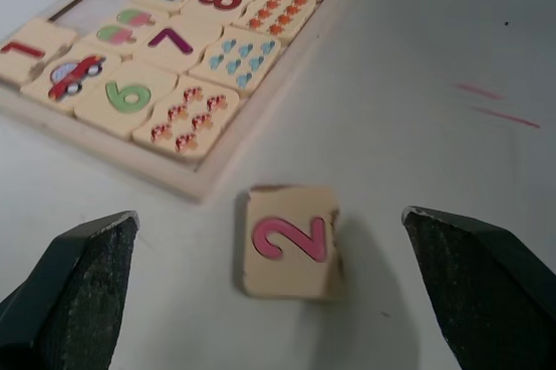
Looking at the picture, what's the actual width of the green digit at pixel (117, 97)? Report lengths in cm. 1.7 cm
